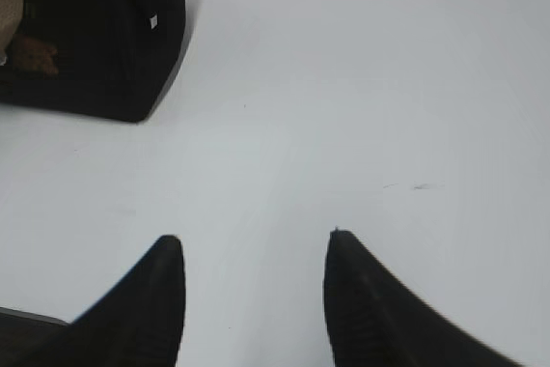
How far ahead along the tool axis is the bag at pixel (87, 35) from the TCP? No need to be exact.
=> Looks like 31 centimeters.
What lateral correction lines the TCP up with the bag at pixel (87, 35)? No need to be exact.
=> 13 centimeters left, more or less.
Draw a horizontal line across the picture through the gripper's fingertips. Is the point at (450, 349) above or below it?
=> In the picture, the point at (450, 349) is below the gripper's fingertips.
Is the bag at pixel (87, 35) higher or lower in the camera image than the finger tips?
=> The bag at pixel (87, 35) is higher in the camera image.
